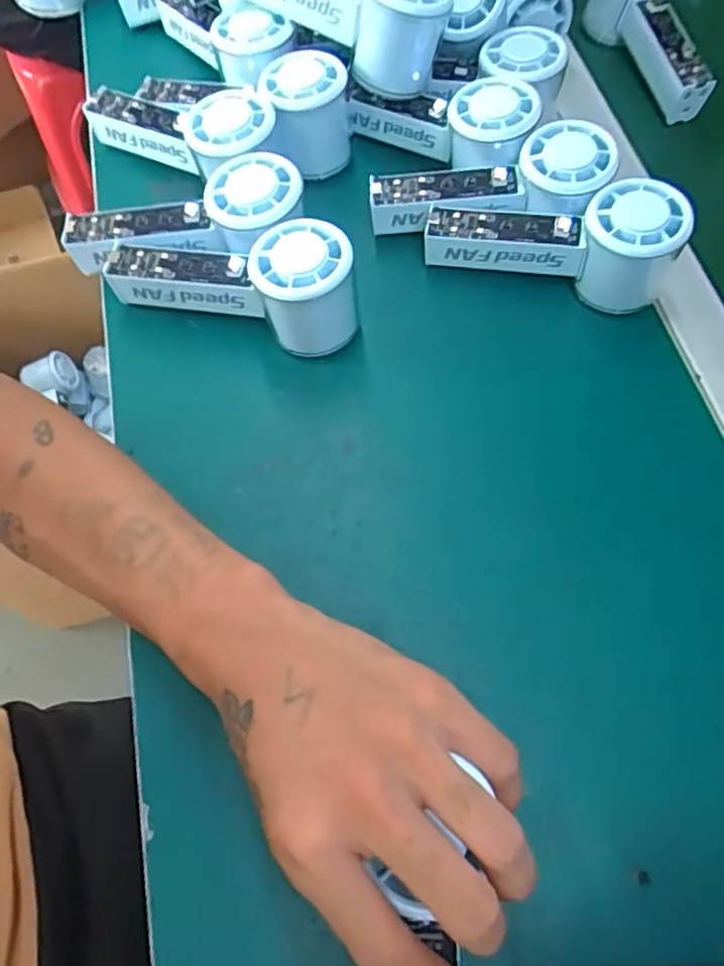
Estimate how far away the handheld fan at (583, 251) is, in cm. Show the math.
Endpoints: (423, 232), (693, 232)
Real span ≈ 16.7 cm
Span in pixels = 693 - 423 = 270 px
Focal length ≈ 630 px
Depth = focal length · real span / span in pixels = 630 · 16.7 / 270 = 39.0 cm
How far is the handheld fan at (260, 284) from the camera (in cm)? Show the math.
Endpoints: (105, 279), (353, 262)
Real span ≈ 14.8 cm
Span in pixels = √((353 - 105)² + (279 - 262)²) = 249 px
Depth = focal length · real span / span in pixels = 630 · 14.8 / 249 = 37.4 cm
